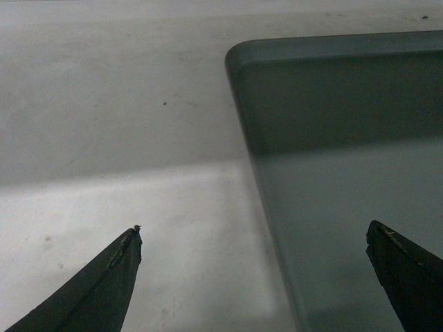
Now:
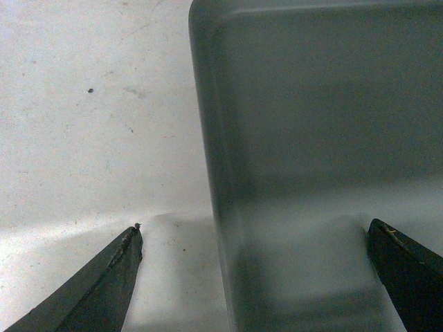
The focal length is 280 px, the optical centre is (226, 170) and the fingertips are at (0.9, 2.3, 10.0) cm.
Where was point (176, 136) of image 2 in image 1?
[220, 126]
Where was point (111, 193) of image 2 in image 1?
[182, 154]
